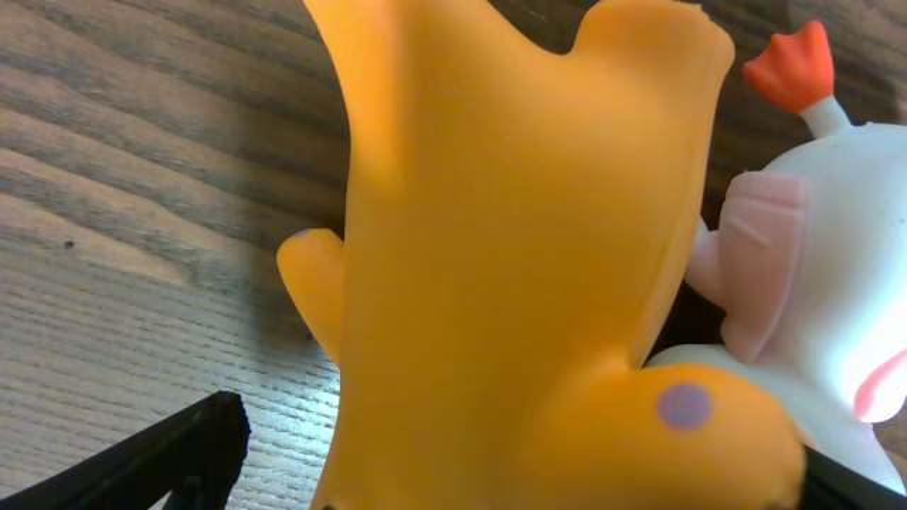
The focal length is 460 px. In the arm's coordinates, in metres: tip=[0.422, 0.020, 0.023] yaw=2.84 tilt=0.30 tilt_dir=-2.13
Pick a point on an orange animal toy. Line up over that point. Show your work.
Orange animal toy: pixel (483, 305)
Where the gripper would land: (452, 418)
Gap right in the image ≈ 0.003 m
Gap up in the image ≈ 0.029 m
Image right, in the arm's axes = (cos(yaw), sin(yaw)) = (cos(2.84), sin(2.84)) = (-0.955, 0.297)
Image up, in the arm's axes = (-sin(yaw), cos(yaw)) = (-0.297, -0.955)
Move = gap right · image right + gap up · image up = 0.003 · (-0.955, 0.297) + 0.029 · (-0.297, -0.955) = (-0.011, -0.027) m
Target = tip + move = (0.422, 0.020) + (-0.011, -0.027) = (0.411, -0.007) m
Length of the move = √((-0.011)² + (-0.027)²) = 0.029 m
Lined up to begin with (within 0.02 m)? 0.029 ≥ 0.02, so no
